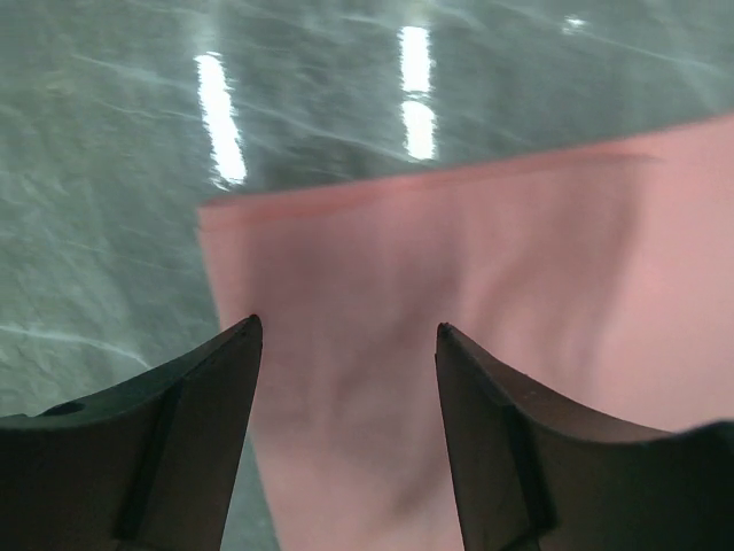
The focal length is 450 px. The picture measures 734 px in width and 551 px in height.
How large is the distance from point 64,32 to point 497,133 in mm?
135

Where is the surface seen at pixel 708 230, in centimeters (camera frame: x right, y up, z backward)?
(12.2, 1.7, -15.8)

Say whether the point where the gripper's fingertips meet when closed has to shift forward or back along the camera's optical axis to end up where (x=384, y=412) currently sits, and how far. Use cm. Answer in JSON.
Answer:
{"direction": "forward", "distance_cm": 2.8}

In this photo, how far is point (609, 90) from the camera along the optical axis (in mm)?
142

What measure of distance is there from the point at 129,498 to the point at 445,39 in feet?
0.458

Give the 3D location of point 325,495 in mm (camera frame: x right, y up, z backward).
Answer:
(-17, -92, -190)

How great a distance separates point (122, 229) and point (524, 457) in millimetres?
143

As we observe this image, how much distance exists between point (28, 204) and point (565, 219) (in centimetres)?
18.2

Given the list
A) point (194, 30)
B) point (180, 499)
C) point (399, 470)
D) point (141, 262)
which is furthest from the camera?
point (399, 470)

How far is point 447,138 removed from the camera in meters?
0.145

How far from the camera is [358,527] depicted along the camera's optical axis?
0.641 ft

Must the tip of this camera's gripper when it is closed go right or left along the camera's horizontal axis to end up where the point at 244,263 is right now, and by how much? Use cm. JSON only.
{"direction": "left", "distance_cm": 3.6}

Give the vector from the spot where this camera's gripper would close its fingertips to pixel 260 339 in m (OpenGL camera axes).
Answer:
(-0.029, -0.003, -0.001)

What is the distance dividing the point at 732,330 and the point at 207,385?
0.626ft

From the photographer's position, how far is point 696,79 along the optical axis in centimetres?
14.1

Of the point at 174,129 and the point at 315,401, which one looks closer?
the point at 174,129

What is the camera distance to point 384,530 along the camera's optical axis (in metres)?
0.196

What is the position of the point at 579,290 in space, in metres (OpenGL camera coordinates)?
(0.078, -0.005, -0.163)

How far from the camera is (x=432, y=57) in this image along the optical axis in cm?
13.7

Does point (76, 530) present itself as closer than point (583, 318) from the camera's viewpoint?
Yes

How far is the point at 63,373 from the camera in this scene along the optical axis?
169mm

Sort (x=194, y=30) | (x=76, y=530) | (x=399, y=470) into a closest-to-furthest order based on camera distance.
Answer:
(x=76, y=530) < (x=194, y=30) < (x=399, y=470)

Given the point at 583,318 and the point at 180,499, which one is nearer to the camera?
the point at 180,499

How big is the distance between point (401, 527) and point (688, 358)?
0.450 feet

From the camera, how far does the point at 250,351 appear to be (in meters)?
0.134

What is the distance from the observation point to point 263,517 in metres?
0.195

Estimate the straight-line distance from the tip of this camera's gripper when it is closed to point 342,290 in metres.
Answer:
0.018
